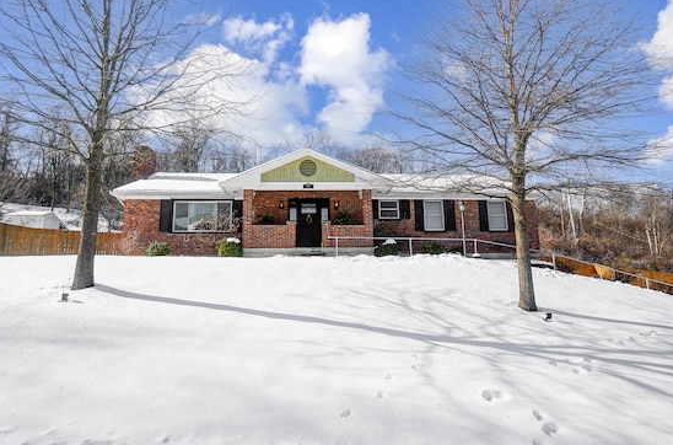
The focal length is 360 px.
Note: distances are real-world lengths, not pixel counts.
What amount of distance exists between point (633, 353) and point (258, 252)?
11.5 meters

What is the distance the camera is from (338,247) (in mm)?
14443

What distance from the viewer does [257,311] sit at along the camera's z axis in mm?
5665

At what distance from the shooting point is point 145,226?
15119mm

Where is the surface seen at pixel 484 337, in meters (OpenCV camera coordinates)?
(2.15, 1.67, 5.37)

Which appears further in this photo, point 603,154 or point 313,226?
point 313,226

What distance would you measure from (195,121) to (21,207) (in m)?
41.4

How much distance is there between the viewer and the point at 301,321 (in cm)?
534

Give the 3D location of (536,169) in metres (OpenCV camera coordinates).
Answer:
(3.77, -1.02, 6.93)

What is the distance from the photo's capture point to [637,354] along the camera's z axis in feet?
16.8

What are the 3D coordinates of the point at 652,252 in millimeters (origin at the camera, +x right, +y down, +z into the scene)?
(27749, 2616, 32731)

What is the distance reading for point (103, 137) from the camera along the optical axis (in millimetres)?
6091

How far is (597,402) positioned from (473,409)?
131 cm

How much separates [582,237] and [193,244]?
34036mm

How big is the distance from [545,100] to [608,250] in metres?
31.8

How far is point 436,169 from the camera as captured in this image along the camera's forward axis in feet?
24.4

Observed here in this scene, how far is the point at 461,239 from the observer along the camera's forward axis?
1621 centimetres

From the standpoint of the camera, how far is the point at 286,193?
1577cm

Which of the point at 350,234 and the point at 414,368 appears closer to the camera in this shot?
the point at 414,368

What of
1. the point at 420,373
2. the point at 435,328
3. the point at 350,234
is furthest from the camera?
the point at 350,234

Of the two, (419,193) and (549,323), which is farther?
(419,193)

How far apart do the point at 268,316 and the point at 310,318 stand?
0.64 metres

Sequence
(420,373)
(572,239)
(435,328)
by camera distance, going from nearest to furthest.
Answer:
(420,373) → (435,328) → (572,239)
